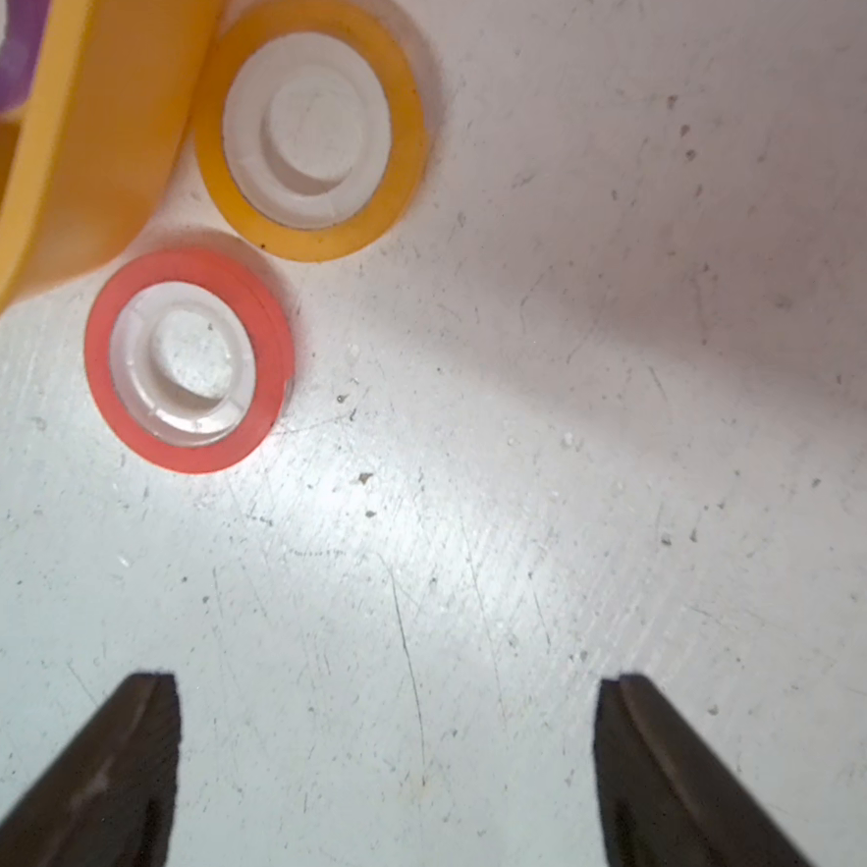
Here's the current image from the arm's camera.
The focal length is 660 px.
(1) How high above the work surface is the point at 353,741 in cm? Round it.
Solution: 0
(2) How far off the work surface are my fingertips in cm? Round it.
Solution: 8
